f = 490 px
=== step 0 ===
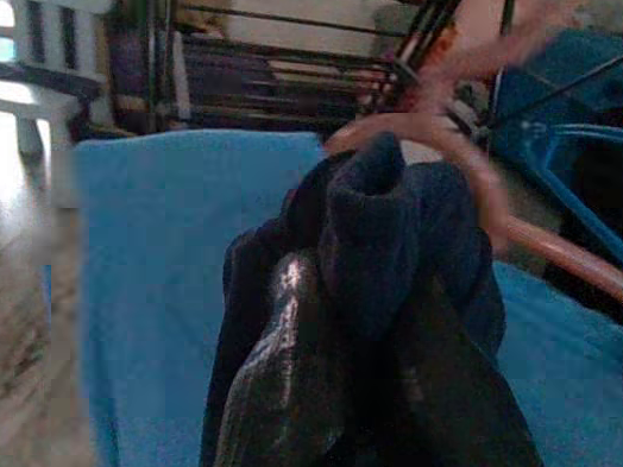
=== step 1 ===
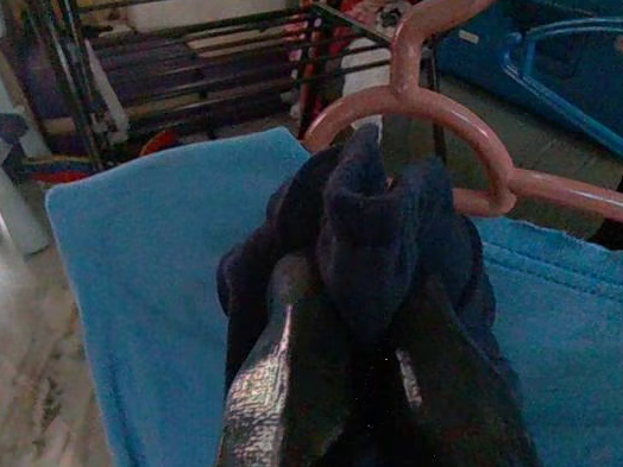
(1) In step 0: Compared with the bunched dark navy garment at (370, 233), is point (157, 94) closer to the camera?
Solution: No.
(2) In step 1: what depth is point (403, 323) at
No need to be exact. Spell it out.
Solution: Seven centimetres.
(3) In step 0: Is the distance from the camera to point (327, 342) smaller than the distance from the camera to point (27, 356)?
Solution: Yes.
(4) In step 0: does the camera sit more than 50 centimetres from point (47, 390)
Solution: Yes.
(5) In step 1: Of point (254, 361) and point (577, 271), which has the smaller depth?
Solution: Point (254, 361).
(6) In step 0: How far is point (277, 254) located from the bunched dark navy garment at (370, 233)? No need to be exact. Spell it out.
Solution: Four centimetres.
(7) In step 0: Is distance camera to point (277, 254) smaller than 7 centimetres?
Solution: No.
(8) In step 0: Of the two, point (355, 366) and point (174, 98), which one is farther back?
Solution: Point (174, 98).
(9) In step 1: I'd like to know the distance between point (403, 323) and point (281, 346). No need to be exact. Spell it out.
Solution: Two centimetres.
